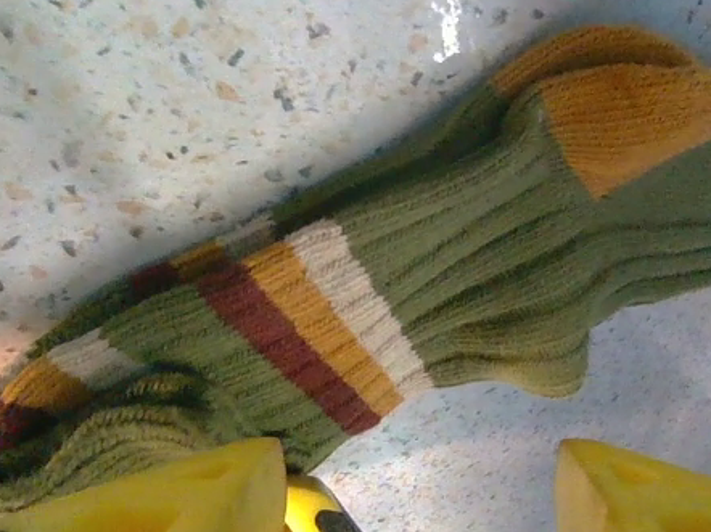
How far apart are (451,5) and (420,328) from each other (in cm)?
7.6

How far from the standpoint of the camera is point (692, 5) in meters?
0.13

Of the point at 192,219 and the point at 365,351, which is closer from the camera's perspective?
the point at 192,219

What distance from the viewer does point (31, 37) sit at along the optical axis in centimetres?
8.6

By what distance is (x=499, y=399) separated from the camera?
0.23m

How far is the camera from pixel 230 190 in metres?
0.12

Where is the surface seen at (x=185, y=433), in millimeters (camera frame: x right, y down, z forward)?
(-33, 33, 128)

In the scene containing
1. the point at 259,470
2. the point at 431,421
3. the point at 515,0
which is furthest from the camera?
the point at 431,421

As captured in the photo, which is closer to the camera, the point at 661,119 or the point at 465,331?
the point at 661,119

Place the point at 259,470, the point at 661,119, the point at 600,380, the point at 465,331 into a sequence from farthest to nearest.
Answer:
the point at 600,380
the point at 465,331
the point at 661,119
the point at 259,470

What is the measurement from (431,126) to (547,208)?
0.04 metres

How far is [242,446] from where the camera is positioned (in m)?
0.09

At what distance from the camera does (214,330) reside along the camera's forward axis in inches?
4.98

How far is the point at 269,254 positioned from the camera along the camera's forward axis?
12.1 cm

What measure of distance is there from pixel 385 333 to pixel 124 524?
83mm

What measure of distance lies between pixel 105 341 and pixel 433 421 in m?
0.13

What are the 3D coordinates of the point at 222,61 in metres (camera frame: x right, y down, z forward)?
(-0.021, -0.032, 0.099)

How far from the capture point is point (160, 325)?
121 mm

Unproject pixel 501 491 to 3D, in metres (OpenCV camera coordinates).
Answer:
(0.069, 0.107, 0.295)

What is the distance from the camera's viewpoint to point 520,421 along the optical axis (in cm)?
25.1

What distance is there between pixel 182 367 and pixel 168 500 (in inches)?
2.26

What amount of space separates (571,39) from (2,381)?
0.13 metres

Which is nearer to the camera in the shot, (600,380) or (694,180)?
(694,180)
